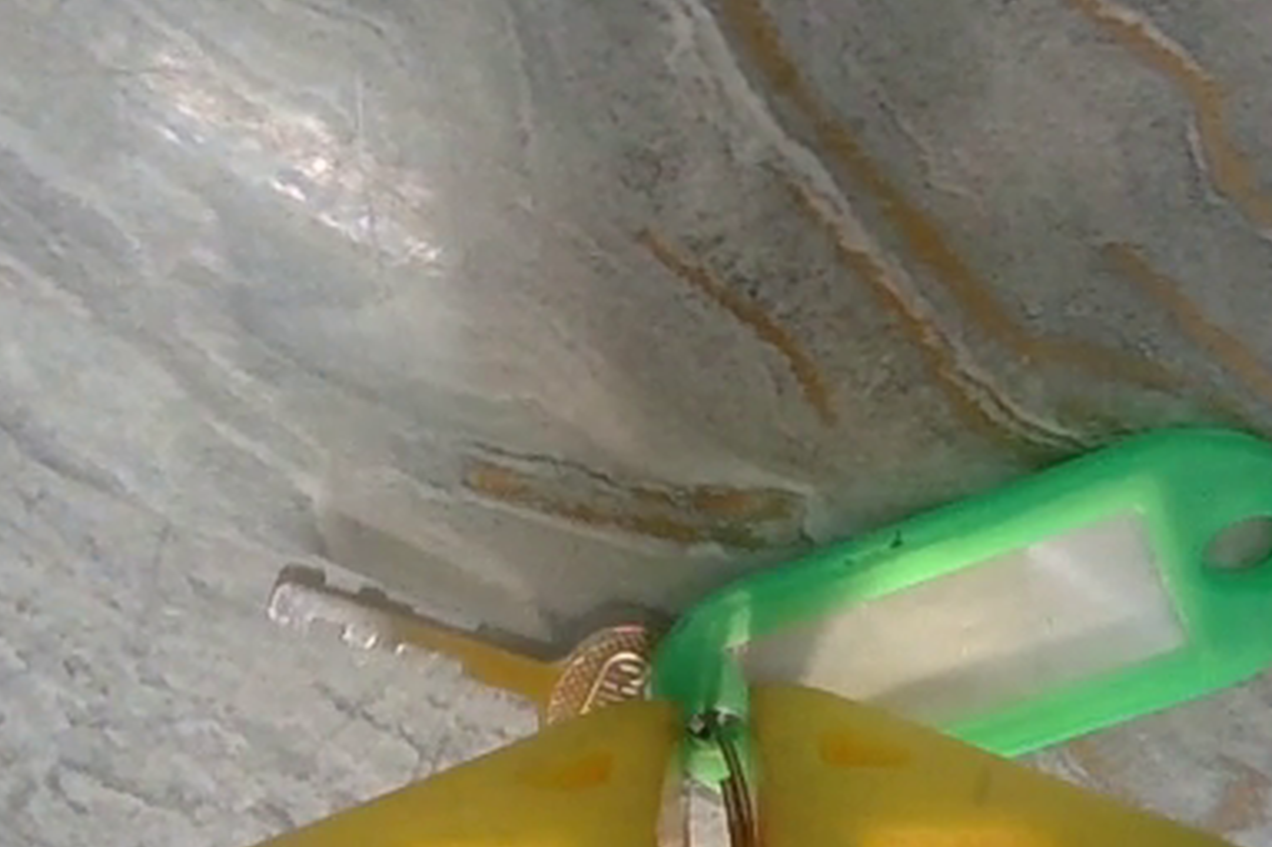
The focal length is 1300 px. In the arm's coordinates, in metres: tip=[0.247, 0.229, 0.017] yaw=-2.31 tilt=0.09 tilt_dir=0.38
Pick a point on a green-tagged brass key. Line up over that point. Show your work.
Green-tagged brass key: pixel (1014, 596)
Where the gripper would land: (721, 704)
Offset right in the image ≈ 0.021 m
Offset up in the image ≈ 0.011 m
Image right, in the arm's axes = (cos(yaw), sin(yaw)) = (cos(-2.31), sin(-2.31)) = (-0.674, -0.739)
Image up, in the arm's axes = (-sin(yaw), cos(yaw)) = (0.739, -0.674)
Move = offset right × image right + offset up × image up = 0.021 × (-0.674, -0.739) + 0.011 × (0.739, -0.674) = (-0.006, -0.023) m
New position = tip + move = (0.247, 0.229) + (-0.006, -0.023) = (0.241, 0.206) m
Length of the move = √((-0.006)² + (-0.023)²) = 0.024 m
Lined up to begin with (within 0.02 m)? 0.024 ≥ 0.02, so no
